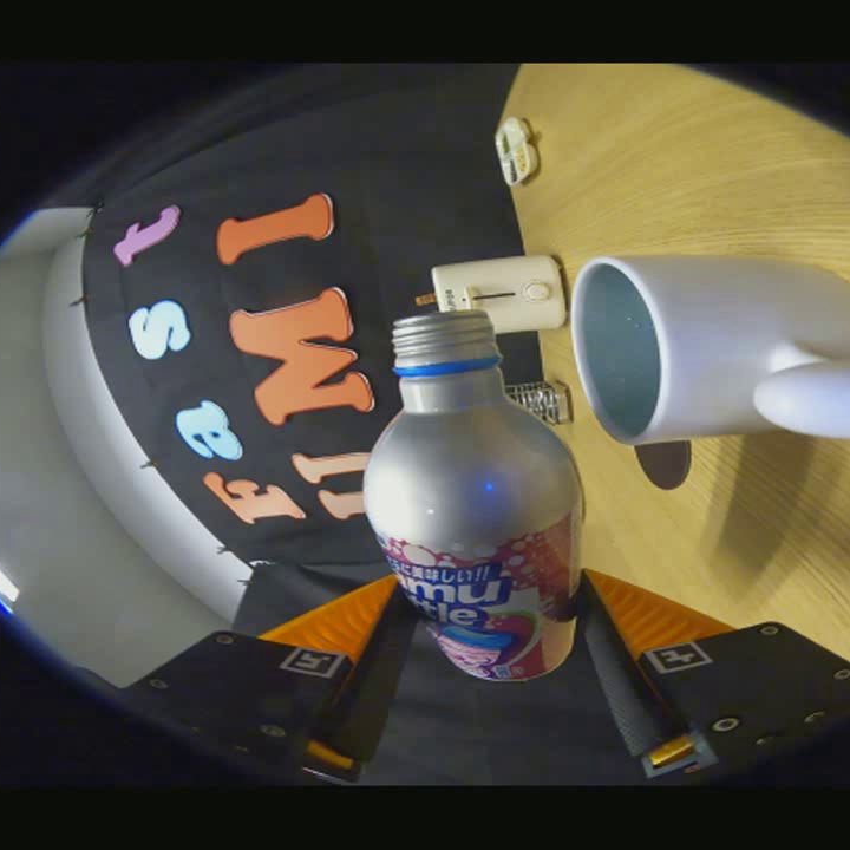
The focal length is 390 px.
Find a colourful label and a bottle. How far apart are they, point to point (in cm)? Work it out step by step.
Colourful label: pixel (491, 592), depth ≈ 10.3 cm
Bottle: pixel (470, 476), depth ≈ 9.4 cm
Offset across the image ≈ 4.0 cm
Depth offset = 10.3 - 9.4 = 0.9 cm
Straight-line distance = √(offset across the image² + depth offset²) = √(4.0² + 0.9²) = 4.1 cm
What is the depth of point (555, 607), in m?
0.116
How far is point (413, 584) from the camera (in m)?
0.109
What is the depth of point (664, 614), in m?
0.097
